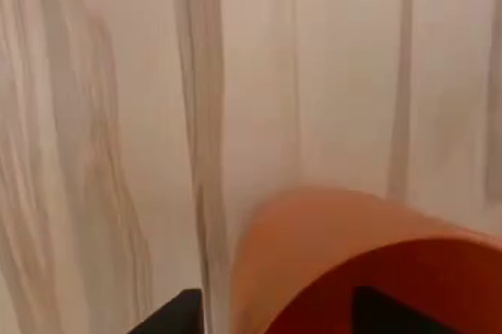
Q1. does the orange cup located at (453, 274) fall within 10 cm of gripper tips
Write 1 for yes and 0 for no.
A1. 1

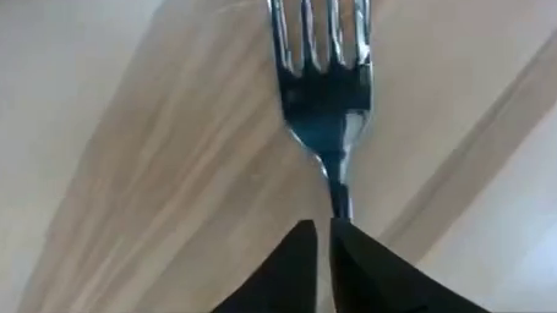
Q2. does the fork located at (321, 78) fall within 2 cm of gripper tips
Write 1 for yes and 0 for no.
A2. 0

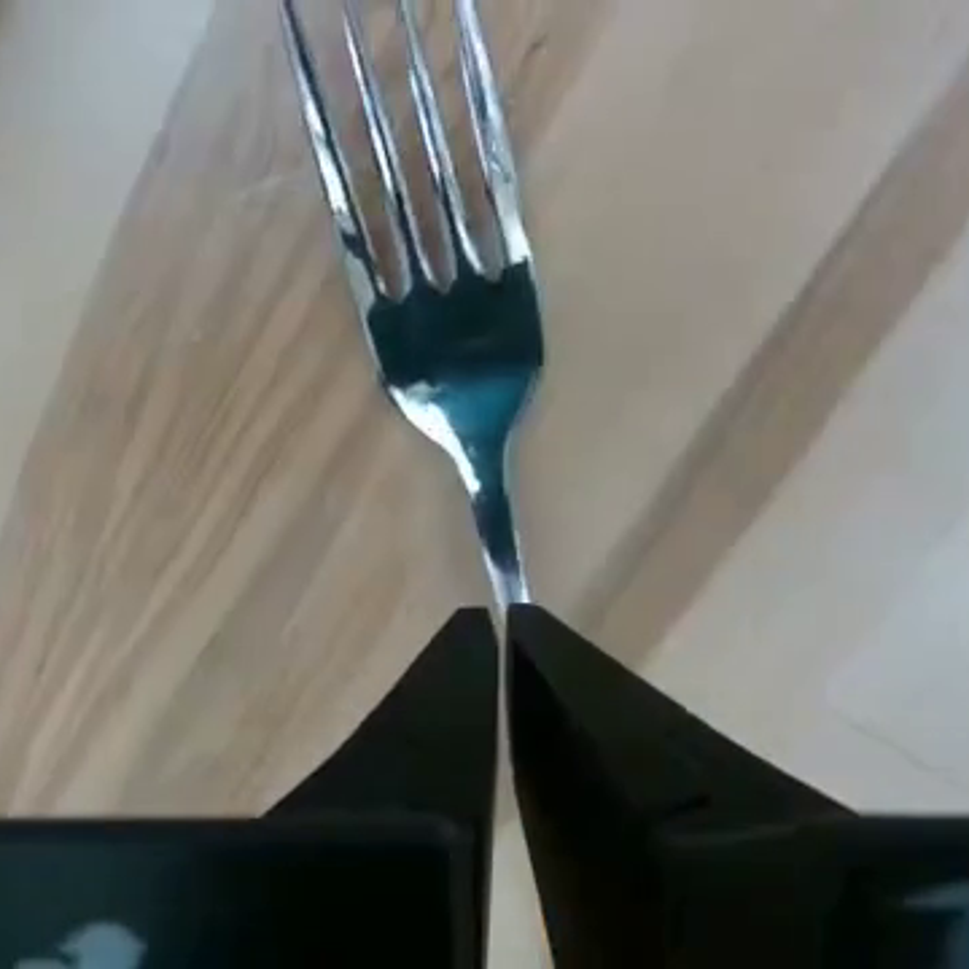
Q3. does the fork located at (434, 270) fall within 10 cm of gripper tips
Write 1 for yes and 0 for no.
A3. 1

